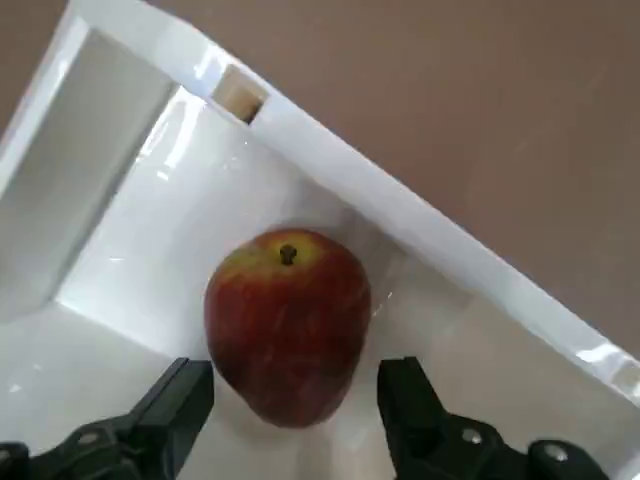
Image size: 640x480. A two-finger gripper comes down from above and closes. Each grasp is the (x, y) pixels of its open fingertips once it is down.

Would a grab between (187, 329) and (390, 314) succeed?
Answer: No

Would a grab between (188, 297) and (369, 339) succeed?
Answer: Yes

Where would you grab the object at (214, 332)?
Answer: [[188, 301], [369, 340]]

